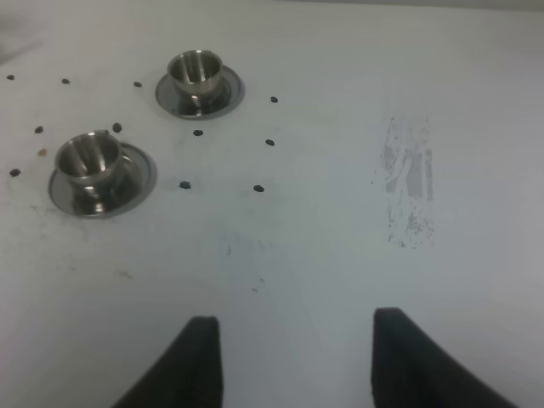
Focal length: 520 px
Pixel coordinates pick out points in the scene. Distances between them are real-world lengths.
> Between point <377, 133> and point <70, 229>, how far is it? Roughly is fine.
0.31 m
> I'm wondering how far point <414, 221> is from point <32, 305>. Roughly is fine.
0.32 m
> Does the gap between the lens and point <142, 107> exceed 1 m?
No
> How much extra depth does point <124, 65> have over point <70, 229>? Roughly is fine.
0.16 m
